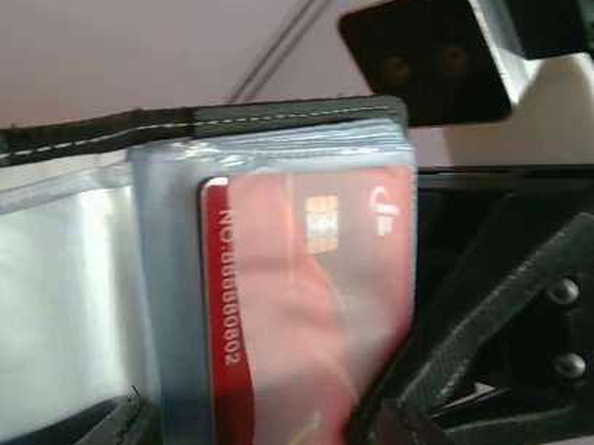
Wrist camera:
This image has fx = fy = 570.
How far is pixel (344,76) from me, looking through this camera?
It's 85.8 centimetres away.
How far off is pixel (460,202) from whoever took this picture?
It's about 16.5 centimetres away.
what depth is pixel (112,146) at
The depth is 8.9 centimetres.
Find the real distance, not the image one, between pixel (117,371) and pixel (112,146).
Just about 3.8 centimetres.
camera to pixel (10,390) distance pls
Looks like 8.3 centimetres.
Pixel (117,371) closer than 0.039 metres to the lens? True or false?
False
